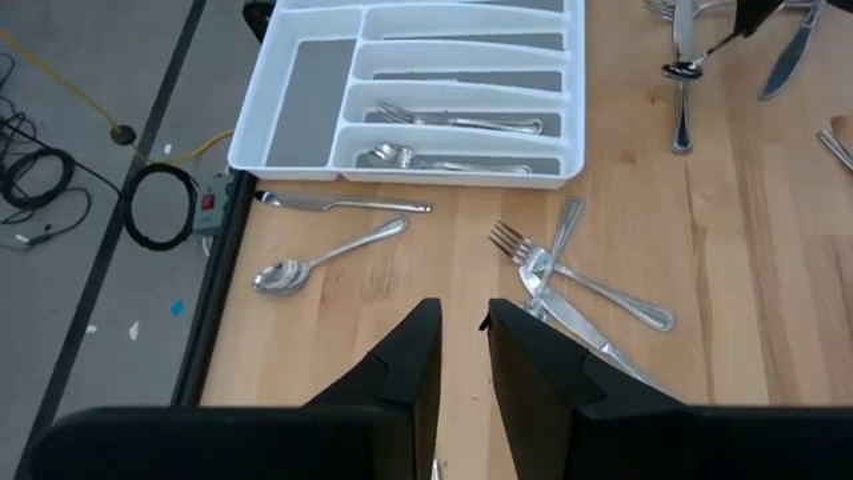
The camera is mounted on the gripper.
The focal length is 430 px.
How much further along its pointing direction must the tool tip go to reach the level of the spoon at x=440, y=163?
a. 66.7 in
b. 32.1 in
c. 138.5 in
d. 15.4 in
d.
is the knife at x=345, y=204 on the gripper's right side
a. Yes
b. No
b.
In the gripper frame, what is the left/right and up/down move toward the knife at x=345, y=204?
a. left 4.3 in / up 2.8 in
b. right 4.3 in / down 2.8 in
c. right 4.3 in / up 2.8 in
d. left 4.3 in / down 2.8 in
d.
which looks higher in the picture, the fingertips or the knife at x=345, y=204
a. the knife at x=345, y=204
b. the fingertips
a.
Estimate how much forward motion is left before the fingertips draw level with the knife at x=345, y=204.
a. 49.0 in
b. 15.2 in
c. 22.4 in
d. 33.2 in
b.
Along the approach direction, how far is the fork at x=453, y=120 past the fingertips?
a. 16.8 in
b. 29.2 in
a.
